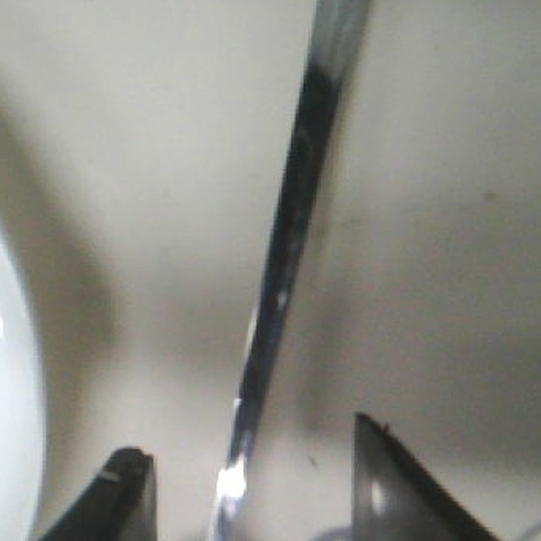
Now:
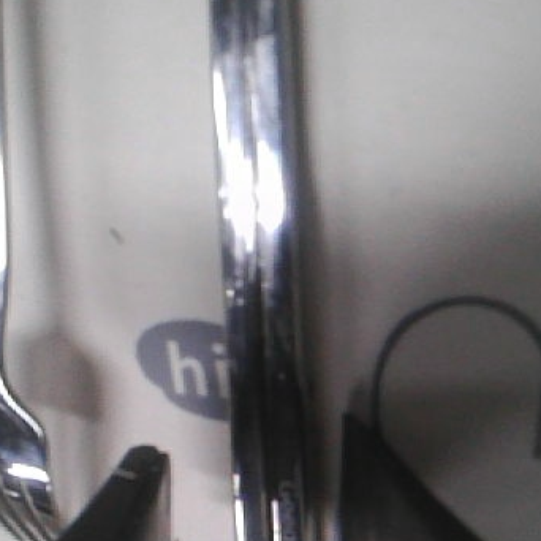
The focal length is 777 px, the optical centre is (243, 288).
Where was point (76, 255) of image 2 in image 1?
[272, 474]
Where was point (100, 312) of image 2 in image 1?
[284, 518]
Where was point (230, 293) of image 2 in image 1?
hidden
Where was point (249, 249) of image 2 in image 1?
hidden
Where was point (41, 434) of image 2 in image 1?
out of view
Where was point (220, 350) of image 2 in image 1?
out of view
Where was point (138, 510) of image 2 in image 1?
on the gripper
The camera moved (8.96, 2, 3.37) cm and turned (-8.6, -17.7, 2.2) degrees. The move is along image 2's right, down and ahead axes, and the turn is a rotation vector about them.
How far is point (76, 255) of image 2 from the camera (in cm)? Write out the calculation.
Same point in image 1: (272, 474)
Lens distortion: small
Without the rotation = (272, 474) rotated by (8.6, 17.7, -2.2) degrees = (525, 355)
Shift in x = 525 - 76 = 449 px
Pixels from centre = 525 - 243 = 282 px
Depth = (focal length · move right - pixels from centre · move ahead) / shift = (777 · 8.96 - 282 · 3.37) / 449 = (6961.92 - 950.34) / 449 = 6011.58 / 449 = 13.4 cm
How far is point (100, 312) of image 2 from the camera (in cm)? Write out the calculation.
Same point in image 1: (284, 518)
Lens distortion: small
Without the rotation = (284, 518) rotated by (8.6, 17.7, -2.2) degrees = (539, 399)
Shift in x = 539 - 100 = 439 px
Pixels from centre = 539 - 243 = 296 px
Depth = (focal length · move right - pixels from centre · move ahead) / shift = (777 · 8.96 - 296 · 3.37) / 439 = (6961.92 - 997.52) / 439 = 5964.4 / 439 = 13.6 cm
